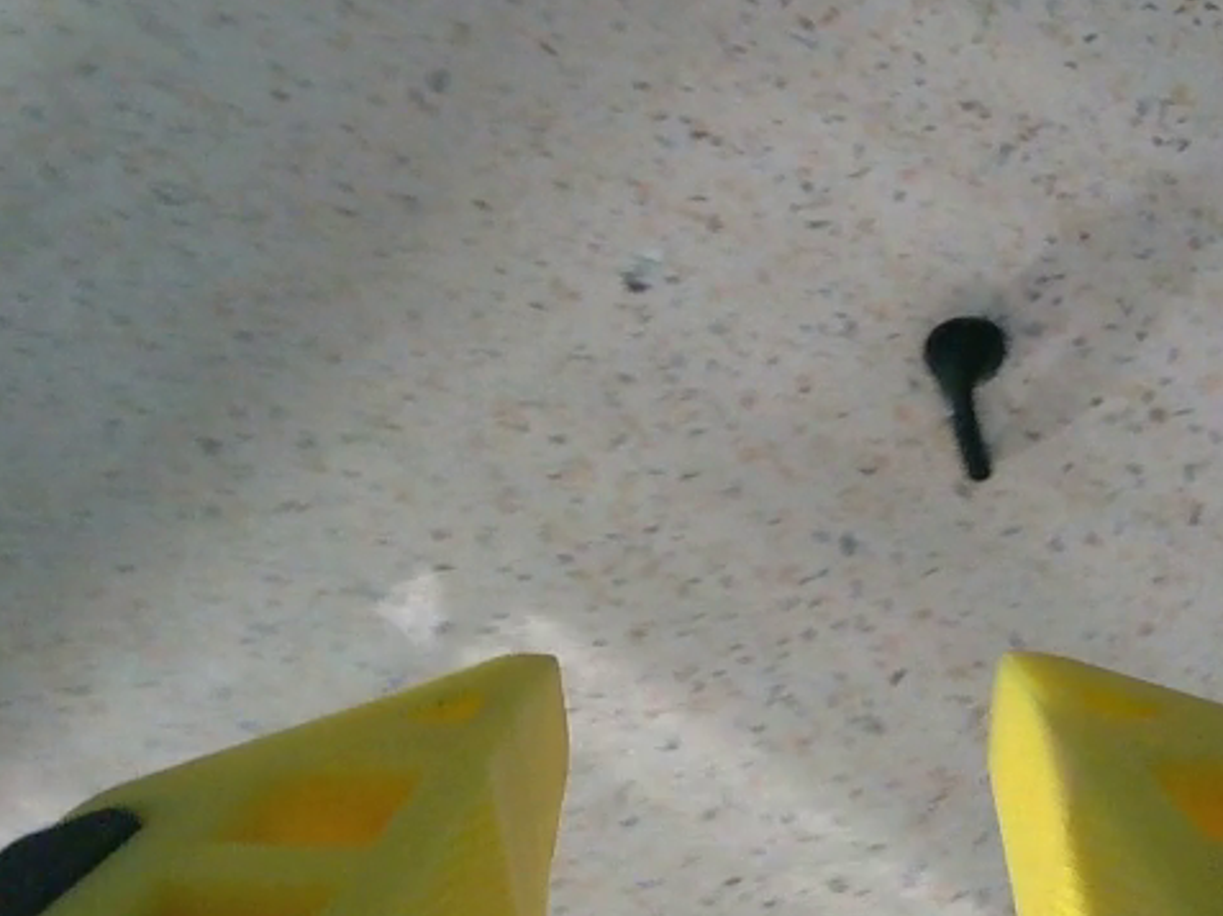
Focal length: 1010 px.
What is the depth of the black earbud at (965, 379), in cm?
20.3
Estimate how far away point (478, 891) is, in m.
0.069
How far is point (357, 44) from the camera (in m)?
0.229
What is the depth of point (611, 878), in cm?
22.5
